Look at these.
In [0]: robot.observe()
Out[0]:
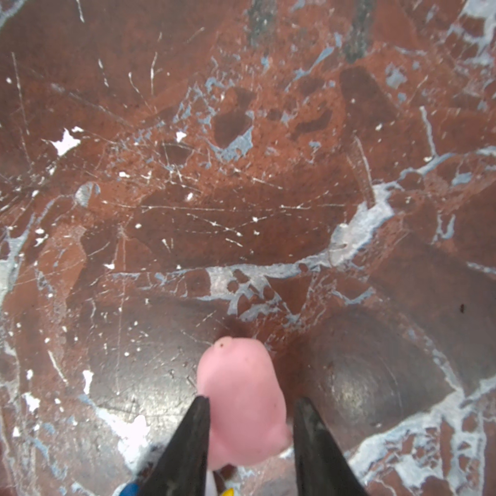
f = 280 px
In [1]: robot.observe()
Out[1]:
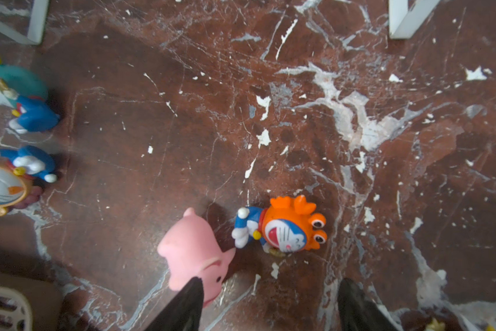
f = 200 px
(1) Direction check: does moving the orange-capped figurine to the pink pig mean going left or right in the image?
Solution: left
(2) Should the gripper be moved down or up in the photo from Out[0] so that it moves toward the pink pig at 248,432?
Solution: down
